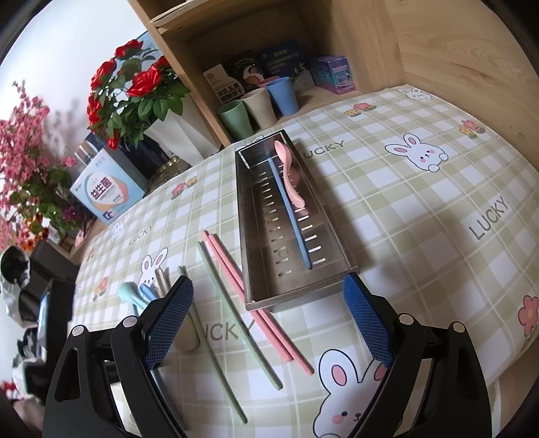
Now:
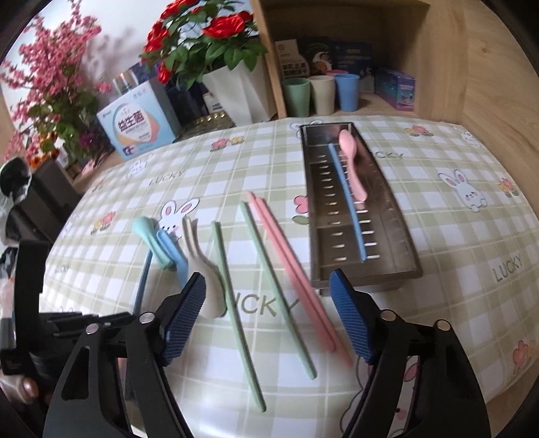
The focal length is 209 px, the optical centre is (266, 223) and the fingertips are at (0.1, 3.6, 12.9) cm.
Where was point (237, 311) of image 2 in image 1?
[208, 340]
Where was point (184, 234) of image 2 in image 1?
[159, 284]
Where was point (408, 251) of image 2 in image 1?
[341, 250]
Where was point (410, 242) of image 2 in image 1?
[345, 238]
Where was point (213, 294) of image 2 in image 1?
[187, 328]
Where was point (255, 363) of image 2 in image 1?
[229, 382]
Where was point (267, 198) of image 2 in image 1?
[218, 232]
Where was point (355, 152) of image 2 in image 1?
[290, 159]
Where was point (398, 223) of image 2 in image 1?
[328, 223]
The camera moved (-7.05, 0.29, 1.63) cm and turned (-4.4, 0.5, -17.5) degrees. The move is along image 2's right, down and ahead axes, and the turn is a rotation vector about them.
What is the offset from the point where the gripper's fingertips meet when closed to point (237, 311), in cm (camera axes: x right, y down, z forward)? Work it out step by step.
Same point in image 1: (208, 340)
Lens distortion: too large to triangulate
Estimated depth ≈ 19.0 cm
Right of the camera ≈ -2.8 cm
Down from the camera ≈ 8.5 cm
Offset = (right, down, depth) − fingertips = (-2.8, 8.5, 19.0) − (0.1, 3.6, 12.9) = (-2.9, 4.9, 6.1) cm
Would the fingertips close on that exact spot? no
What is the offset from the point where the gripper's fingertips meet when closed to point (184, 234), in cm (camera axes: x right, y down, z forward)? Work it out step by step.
Same point in image 1: (159, 284)
Lens distortion: too large to triangulate
Estimated depth ≈ 26.4 cm
Right of the camera ≈ -10.9 cm
Down from the camera ≈ 1.4 cm
Offset = (right, down, depth) − fingertips = (-10.9, 1.4, 26.4) − (0.1, 3.6, 12.9) = (-11.0, -2.2, 13.5) cm
Would the fingertips close on that exact spot? no
